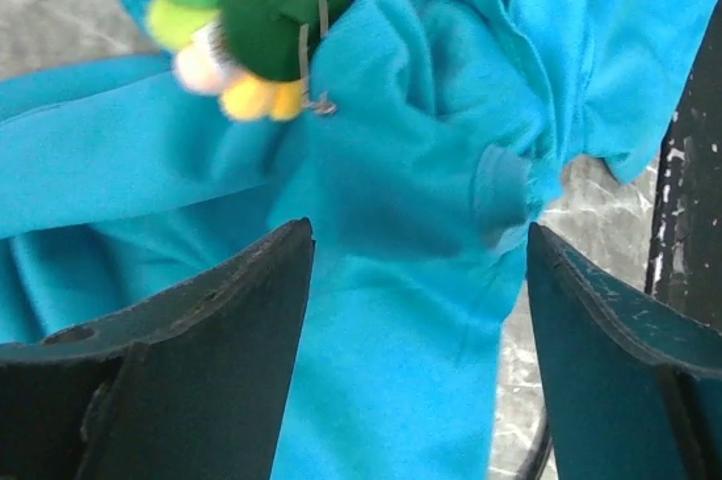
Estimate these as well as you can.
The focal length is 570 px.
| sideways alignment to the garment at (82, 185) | left 0.114 m |
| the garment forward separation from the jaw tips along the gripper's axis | 0.031 m |
